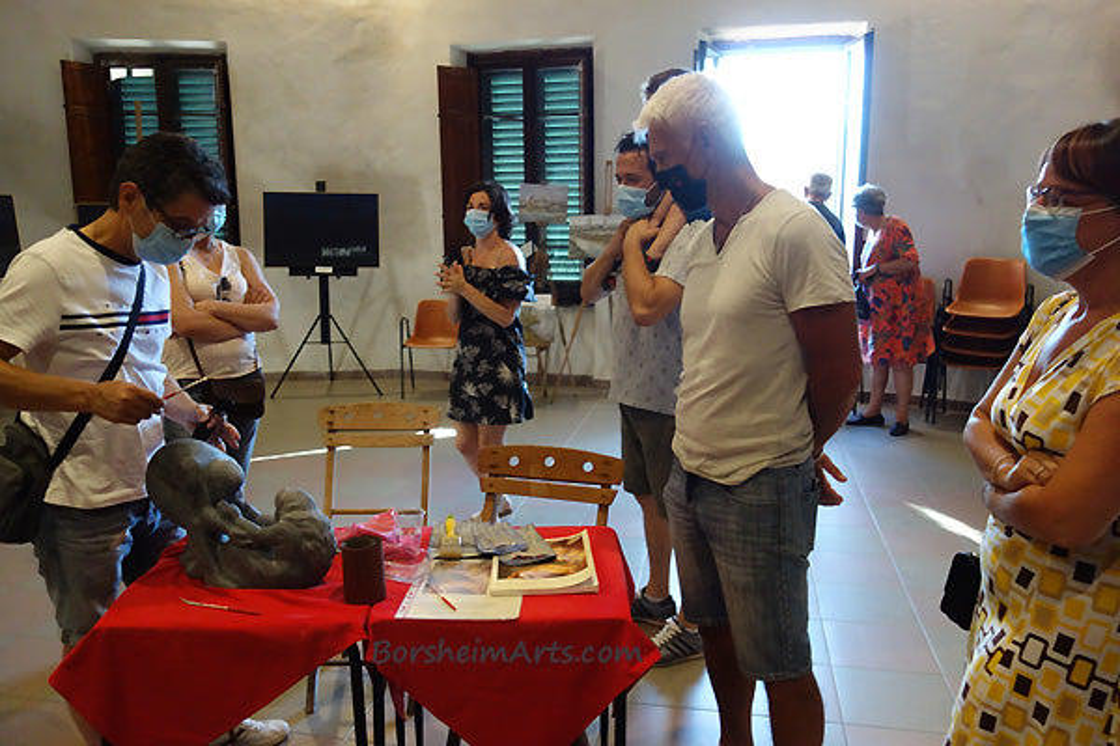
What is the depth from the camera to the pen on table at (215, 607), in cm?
160.6
